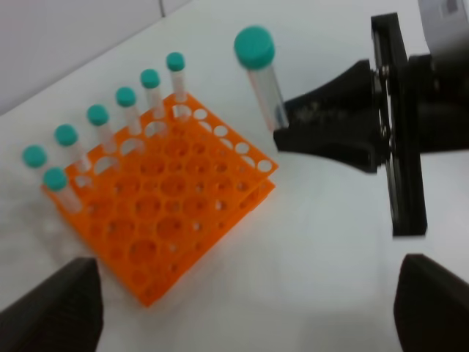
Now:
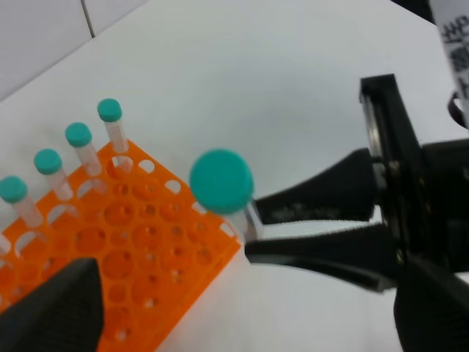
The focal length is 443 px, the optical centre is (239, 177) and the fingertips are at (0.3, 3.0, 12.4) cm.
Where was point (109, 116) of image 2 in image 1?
[175, 66]
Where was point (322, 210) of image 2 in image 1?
[334, 110]
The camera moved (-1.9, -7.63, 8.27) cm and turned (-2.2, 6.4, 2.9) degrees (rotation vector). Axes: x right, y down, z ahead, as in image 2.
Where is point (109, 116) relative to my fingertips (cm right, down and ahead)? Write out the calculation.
Same point in image 1: (175, 66)
Lens distortion: small
Without the rotation = (175, 66) rotated by (2.2, -6.4, -2.9) degrees = (116, 50)
Disparity in y = 50 - 116 = -66 px
Pixels from centre = 50 - 177 = -127 px
Depth = (focal length * move down - pixels from centre * move ahead) / disparity = (443 * (-7.63) - (-127) * 8.27) / (-66) = (-3380.09 - (-1050.29)) / (-66) = -2329.8 / (-66) = 35.3 cm
Right of the camera ~ -10.2 cm
Down from the camera ~ -4.8 cm
Offset = (right, down, depth) - fingertips = (-10.2, -4.8, 35.3) - (0.3, 3.0, 12.4) = (-10.5, -7.8, 22.9) cm
Between the fingers? no
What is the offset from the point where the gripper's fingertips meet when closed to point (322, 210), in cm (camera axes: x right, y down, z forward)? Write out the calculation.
Same point in image 1: (334, 110)
Lens distortion: small
Without the rotation = (334, 110) rotated by (2.2, -6.4, -2.9) degrees = (280, 90)
Disparity in y = 90 - 210 = -120 px
Pixels from centre = 90 - 177 = -87 px
Depth = (focal length * move down - pixels from centre * move ahead) / disparity = (443 * (-7.63) - (-87) * 8.27) / (-120) = (-3380.09 - (-719.49)) / (-120) = -2660.6 / (-120) = 22.2 cm
Right of the camera = (x - centre x) * depth / focal length = (322 - 239) * 22.2 / 443 = 4.2 cm
Down from the camera = (y - centre y) * depth / focal length = (210 - 177) * 22.2 / 443 = 1.7 cm
Offset = (right, down, depth) - fingertips = (4.2, 1.7, 22.2) - (0.3, 3.0, 12.4) = (3.9, -1.3, 9.8) cm
Between the fingers? no
